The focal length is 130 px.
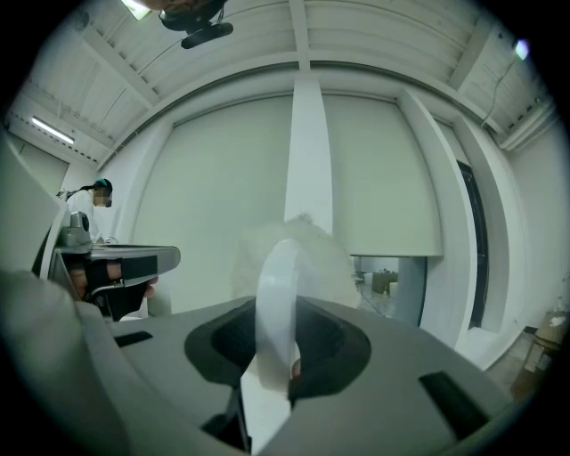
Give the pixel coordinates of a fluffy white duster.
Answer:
(307, 240)

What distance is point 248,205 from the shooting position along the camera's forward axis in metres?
0.805

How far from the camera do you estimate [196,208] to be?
2.762 ft

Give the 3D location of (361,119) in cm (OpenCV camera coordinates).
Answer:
(55.2, -78.4, 73.7)

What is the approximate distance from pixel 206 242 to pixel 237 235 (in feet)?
0.741

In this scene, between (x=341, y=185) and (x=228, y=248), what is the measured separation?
762mm

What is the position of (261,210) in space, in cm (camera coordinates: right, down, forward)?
(-14.0, -10.4, 79.1)

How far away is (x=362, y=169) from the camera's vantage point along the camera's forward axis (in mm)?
705

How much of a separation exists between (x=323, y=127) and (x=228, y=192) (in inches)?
27.72

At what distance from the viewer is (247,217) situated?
0.794 meters

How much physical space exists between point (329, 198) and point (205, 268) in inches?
32.36

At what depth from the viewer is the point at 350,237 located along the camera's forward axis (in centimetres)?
68.1

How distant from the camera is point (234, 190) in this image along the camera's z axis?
831 millimetres

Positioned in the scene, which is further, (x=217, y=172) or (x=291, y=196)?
(x=217, y=172)

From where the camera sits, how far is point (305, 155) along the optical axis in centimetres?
63.4

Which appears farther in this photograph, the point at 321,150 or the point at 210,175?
the point at 210,175

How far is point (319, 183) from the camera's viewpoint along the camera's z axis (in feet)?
1.990
